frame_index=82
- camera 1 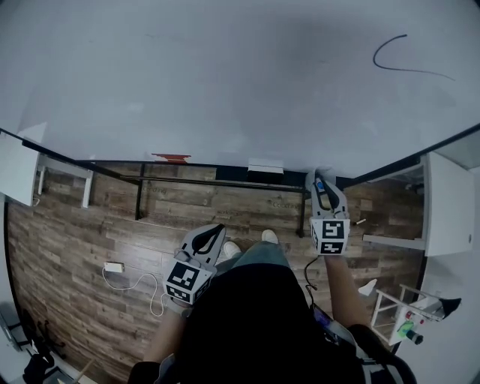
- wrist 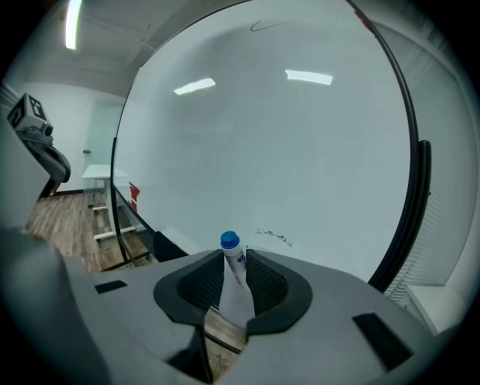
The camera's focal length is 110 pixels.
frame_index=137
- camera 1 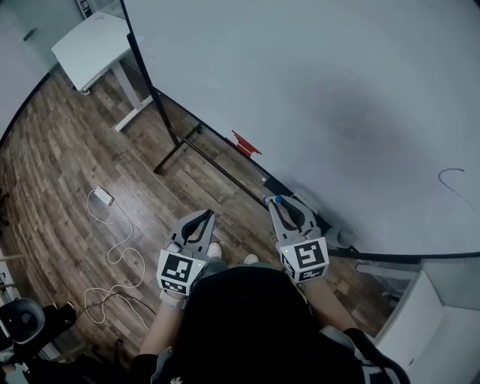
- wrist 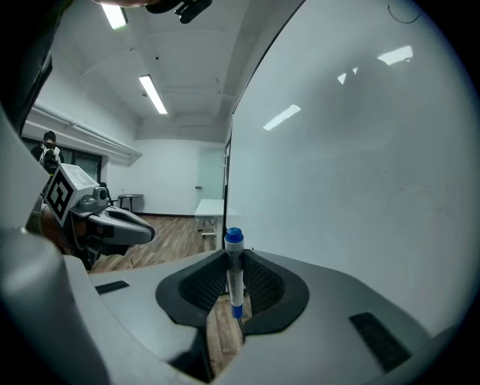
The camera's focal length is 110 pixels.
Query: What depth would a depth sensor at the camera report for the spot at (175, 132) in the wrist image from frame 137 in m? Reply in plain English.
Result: Maybe 3.173 m.
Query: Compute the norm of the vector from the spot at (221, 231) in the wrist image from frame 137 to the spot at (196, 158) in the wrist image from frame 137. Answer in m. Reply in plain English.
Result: About 2.749 m apart.
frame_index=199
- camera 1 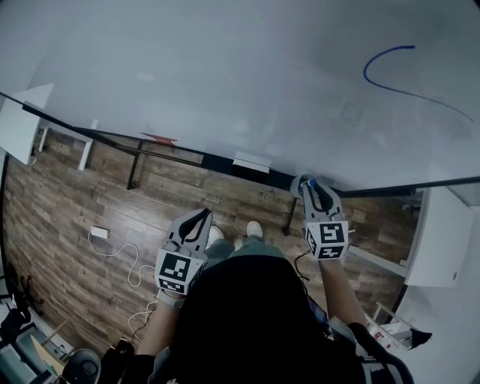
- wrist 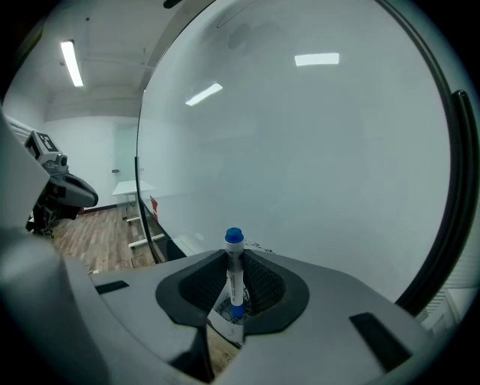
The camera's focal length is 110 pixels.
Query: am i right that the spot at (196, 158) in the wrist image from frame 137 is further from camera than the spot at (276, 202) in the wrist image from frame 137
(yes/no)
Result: yes
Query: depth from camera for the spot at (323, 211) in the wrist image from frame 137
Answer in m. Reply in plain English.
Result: Maybe 0.142 m.
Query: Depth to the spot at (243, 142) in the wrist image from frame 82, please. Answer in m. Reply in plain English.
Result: That's 0.139 m.
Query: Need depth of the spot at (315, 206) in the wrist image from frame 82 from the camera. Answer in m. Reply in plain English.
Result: Approximately 0.108 m.
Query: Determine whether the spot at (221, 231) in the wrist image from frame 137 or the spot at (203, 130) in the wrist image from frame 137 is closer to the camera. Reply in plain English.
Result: The spot at (221, 231) in the wrist image from frame 137 sits closer.
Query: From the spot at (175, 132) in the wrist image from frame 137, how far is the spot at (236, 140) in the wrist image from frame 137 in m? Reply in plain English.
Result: I get 3.636 m.
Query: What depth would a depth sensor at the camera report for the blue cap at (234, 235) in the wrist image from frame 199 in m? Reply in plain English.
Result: About 0.095 m.
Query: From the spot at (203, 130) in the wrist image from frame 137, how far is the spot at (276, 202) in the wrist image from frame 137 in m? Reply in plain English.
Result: Straight line: 3.926 m.
